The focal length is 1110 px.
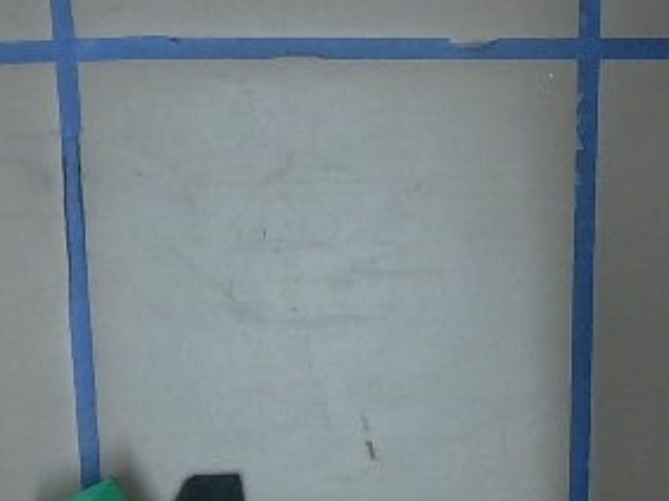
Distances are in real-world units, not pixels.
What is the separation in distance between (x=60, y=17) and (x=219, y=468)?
9.12 inches

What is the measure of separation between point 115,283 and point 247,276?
6.3 cm

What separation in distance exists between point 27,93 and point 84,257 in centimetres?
8.0

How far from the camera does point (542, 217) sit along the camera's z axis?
20.13 inches

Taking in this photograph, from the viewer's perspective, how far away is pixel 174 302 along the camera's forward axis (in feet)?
1.790

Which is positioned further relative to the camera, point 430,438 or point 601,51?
point 430,438

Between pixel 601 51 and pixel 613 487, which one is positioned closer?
pixel 601 51

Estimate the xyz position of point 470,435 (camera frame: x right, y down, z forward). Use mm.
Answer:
(66, 90, 539)

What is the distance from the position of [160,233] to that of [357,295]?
0.097 metres

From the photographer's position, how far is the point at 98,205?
0.540 m

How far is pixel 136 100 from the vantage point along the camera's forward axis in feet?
1.730

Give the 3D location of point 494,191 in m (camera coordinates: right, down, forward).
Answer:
(0.074, -0.028, 0.512)

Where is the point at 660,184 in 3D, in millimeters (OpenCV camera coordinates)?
(151, -31, 500)

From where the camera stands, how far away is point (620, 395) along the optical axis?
20.61 inches

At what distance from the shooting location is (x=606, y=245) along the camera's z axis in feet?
1.672

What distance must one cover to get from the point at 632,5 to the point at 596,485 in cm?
23.1

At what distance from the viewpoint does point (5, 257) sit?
55.2 centimetres

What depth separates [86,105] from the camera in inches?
20.91

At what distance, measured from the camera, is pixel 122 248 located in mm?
543

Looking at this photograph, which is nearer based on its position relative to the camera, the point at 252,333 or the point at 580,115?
the point at 580,115

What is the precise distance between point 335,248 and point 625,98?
15.2 cm
